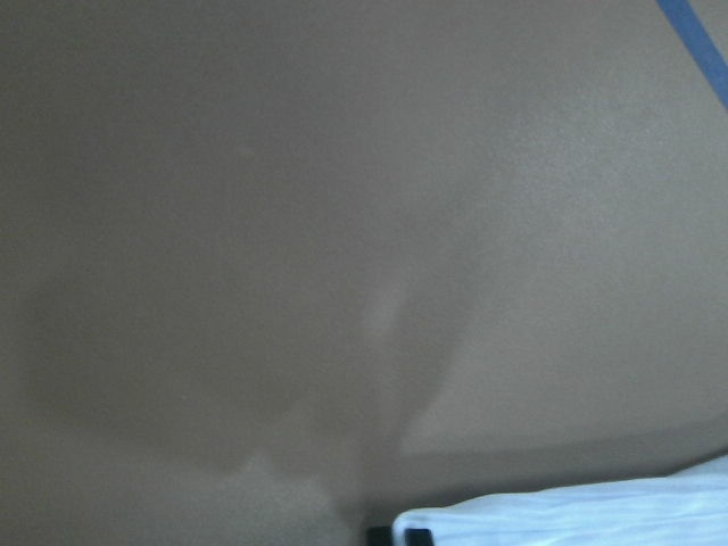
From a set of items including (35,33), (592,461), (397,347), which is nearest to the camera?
(35,33)

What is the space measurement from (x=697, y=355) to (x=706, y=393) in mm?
16

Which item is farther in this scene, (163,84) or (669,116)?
(669,116)

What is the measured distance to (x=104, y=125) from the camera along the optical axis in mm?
134

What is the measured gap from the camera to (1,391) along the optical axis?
13.3cm

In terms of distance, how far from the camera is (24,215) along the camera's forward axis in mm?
131

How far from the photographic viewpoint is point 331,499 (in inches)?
6.38

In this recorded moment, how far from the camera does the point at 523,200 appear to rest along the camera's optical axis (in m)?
0.17

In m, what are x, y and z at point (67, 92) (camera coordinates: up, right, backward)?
(0.046, -0.074, -0.131)

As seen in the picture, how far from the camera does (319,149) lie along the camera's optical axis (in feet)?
0.48

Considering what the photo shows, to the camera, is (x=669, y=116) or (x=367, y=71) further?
(x=669, y=116)

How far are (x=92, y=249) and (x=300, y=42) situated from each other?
7.8cm

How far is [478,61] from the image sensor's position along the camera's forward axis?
157 mm

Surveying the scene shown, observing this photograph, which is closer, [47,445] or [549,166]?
[47,445]

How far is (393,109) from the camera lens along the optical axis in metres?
0.15

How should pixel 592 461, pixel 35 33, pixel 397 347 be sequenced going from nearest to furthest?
1. pixel 35 33
2. pixel 397 347
3. pixel 592 461

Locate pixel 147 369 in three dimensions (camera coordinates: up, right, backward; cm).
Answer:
(-2.5, -5.9, -14.4)

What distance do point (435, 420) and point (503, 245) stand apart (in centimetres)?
5.9

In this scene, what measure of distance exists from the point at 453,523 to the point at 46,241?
141mm

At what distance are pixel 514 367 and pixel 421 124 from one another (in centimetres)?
8.3

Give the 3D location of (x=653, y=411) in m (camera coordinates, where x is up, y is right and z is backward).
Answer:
(-0.049, 0.104, -0.191)

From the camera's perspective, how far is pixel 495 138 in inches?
6.37

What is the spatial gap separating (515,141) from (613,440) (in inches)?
4.37
